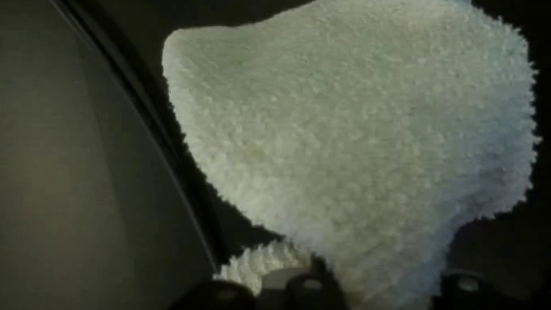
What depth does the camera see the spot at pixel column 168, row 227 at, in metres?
0.372 metres.
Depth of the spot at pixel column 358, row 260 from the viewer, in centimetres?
13.0 centimetres.
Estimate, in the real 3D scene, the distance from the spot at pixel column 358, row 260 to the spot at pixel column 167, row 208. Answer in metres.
0.255 metres.
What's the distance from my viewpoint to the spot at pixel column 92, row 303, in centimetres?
39.0 centimetres.
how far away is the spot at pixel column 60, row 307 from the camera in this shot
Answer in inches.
15.5 inches.
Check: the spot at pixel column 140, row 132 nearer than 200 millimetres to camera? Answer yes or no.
No.
